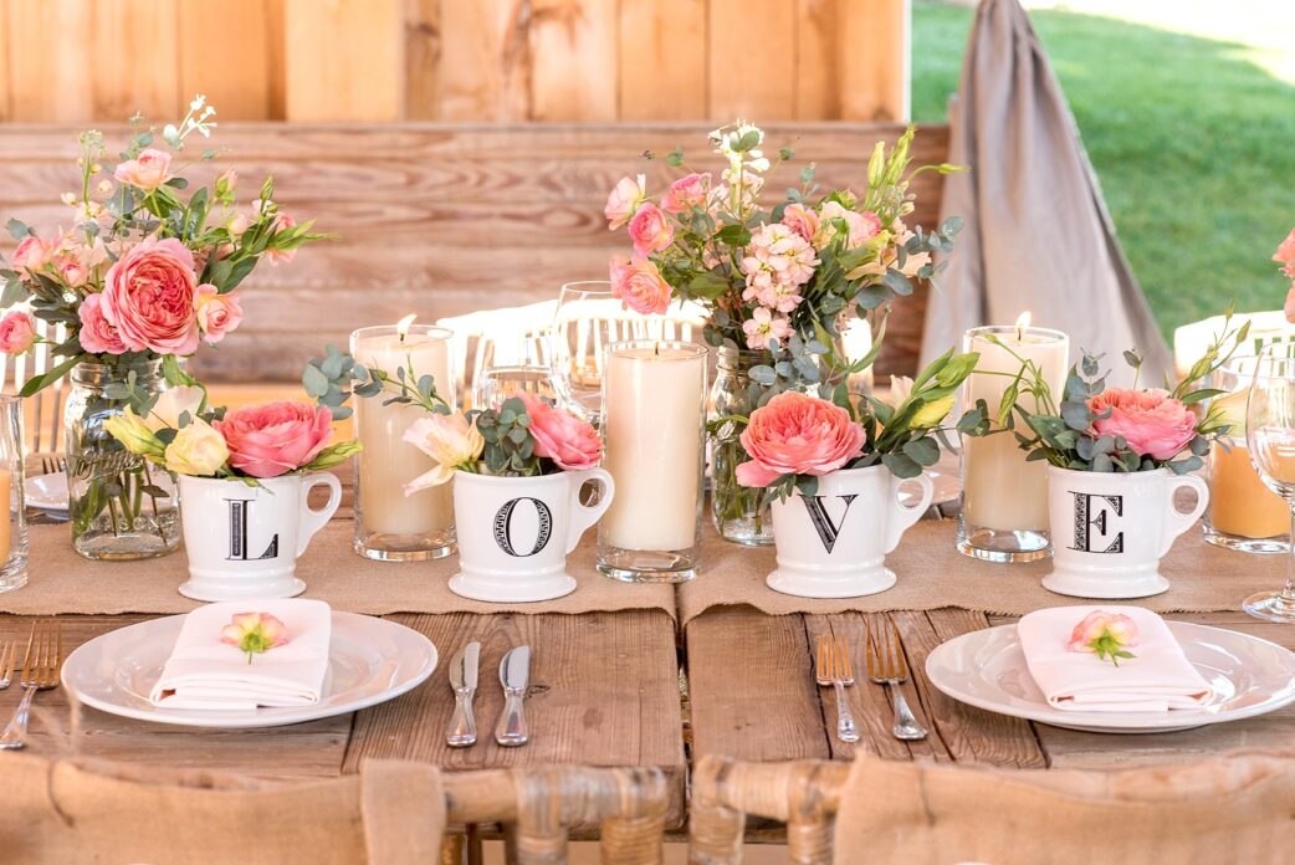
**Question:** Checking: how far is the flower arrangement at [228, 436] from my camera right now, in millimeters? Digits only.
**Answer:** 1876

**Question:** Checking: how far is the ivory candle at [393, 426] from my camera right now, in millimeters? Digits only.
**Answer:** 1990

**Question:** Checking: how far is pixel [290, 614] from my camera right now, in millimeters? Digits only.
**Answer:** 1751

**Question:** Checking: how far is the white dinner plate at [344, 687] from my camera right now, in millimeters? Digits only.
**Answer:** 1702

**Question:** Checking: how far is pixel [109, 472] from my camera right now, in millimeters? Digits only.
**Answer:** 2013

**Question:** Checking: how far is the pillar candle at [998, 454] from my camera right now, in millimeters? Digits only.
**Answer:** 2009

